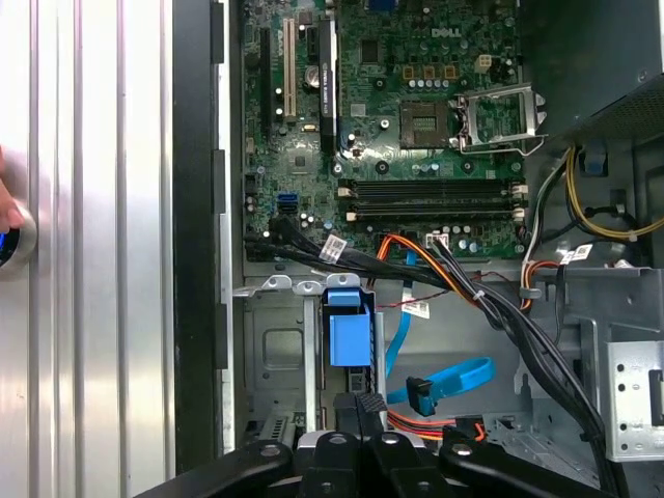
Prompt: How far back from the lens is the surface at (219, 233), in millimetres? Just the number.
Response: 202

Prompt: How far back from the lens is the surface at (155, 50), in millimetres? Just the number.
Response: 380

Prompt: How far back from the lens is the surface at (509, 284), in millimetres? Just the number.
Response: 362

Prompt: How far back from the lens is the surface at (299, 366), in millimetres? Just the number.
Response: 364

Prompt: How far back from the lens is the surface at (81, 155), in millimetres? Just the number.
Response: 375

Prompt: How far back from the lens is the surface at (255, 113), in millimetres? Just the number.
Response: 358

